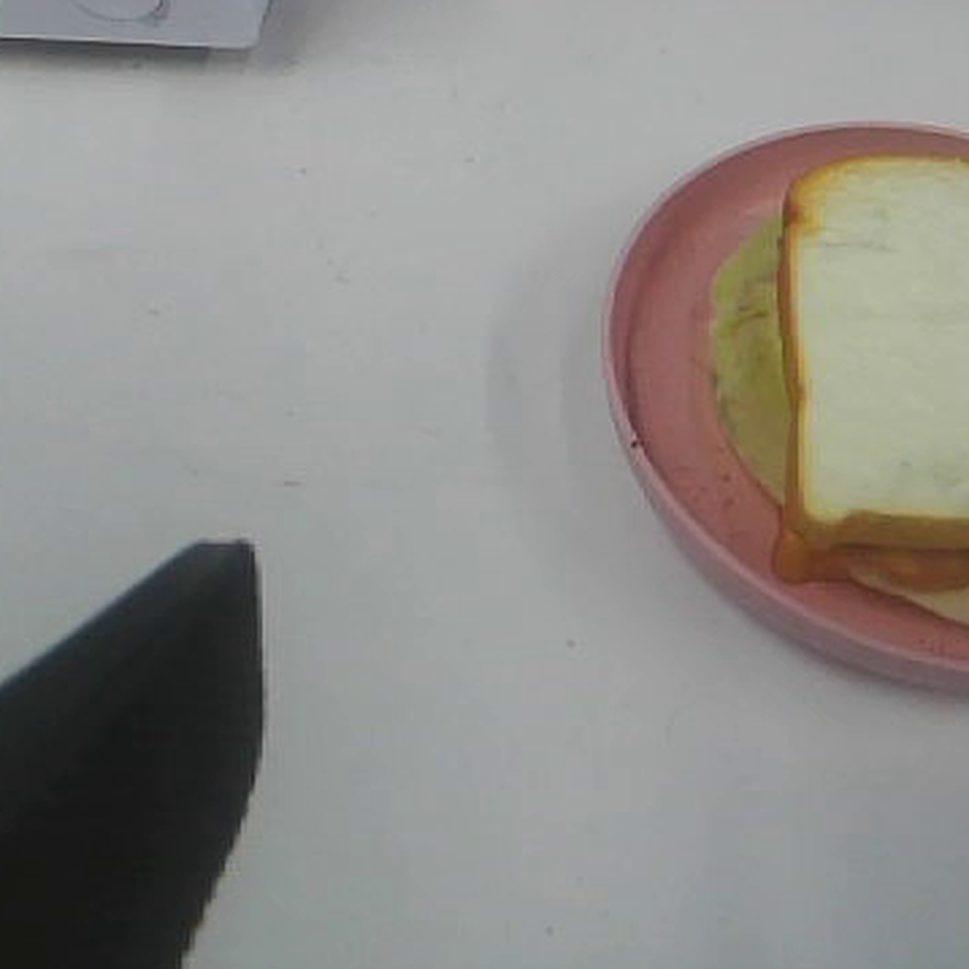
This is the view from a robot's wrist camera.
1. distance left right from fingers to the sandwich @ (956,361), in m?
right by 0.094m
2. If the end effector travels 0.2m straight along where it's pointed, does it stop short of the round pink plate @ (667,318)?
yes
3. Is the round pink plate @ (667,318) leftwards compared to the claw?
no
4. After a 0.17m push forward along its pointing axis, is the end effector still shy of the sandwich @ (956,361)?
yes
